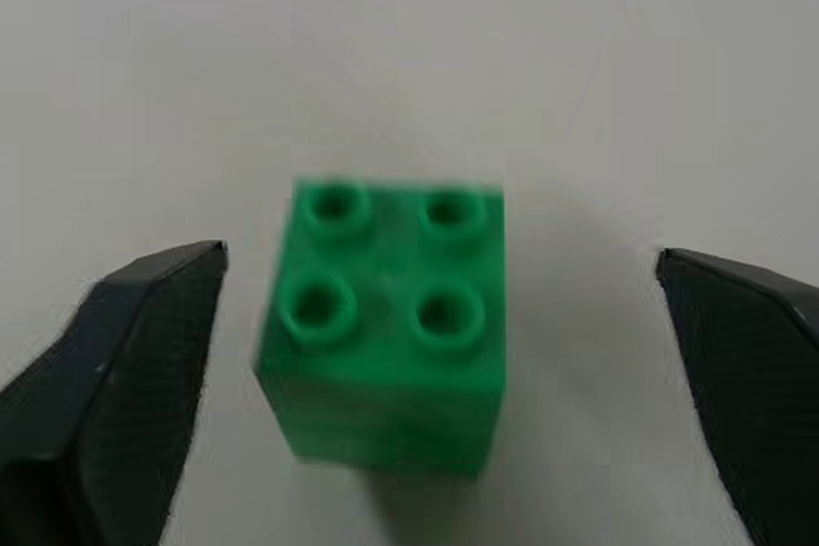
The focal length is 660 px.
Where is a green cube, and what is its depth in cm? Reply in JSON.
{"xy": [385, 322], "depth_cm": 9.2}
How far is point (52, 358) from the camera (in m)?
0.06
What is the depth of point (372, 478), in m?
0.11
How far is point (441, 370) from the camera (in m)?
0.09
